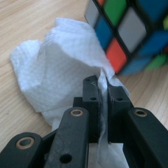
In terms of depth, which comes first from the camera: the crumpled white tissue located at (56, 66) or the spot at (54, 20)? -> the crumpled white tissue located at (56, 66)
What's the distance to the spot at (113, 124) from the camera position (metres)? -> about 0.075 metres
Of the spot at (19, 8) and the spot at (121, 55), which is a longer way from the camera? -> the spot at (19, 8)
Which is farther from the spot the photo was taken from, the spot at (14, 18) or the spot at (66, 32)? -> the spot at (14, 18)
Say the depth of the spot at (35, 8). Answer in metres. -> about 0.173 metres
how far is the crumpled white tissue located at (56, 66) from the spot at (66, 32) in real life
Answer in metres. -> about 0.025 metres
